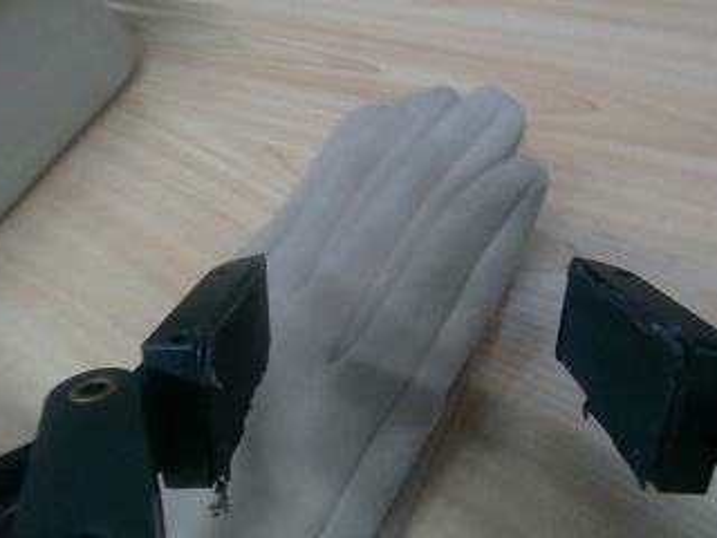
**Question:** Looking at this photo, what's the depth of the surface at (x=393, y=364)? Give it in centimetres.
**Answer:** 13 centimetres

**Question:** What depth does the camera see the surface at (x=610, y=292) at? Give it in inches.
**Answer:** 3 inches

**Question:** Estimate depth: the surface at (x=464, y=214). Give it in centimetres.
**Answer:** 15 centimetres

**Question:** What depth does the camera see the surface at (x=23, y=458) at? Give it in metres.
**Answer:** 0.06 metres

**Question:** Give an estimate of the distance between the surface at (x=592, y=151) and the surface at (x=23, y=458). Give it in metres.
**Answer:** 0.18 metres

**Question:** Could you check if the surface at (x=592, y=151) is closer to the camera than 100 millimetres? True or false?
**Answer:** false

